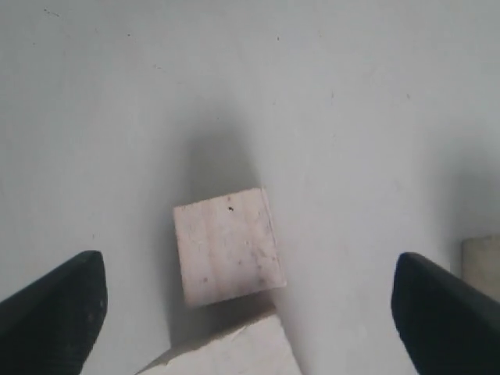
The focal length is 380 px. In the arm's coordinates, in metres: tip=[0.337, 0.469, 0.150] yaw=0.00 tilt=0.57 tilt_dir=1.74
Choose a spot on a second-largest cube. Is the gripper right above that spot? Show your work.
Second-largest cube: at (227, 244)
Where the gripper would land: (263, 265)
Error right in the image ~ -0.022 m
Error up in the image ~ 0.011 m
Image right, in the arm's axes = (cos(yaw), sin(yaw)) = (cos(0.00), sin(0.00)) = (1.000, 0.000)
Image up, in the arm's axes = (-sin(yaw), cos(yaw)) = (0.000, 1.000)
Move = error right * image right + error up * image up = -0.022 * (1.000, 0.000) + 0.011 * (0.000, 1.000) = (-0.022, 0.011) m
Target = tip + move = (0.337, 0.469) + (-0.022, 0.011) = (0.315, 0.480) m
Distance to move = sqrt((-0.022)**2 + 0.011**2) = 0.025 m
Lined up (within 0.02 m)? 0.025 >= 0.02, so no
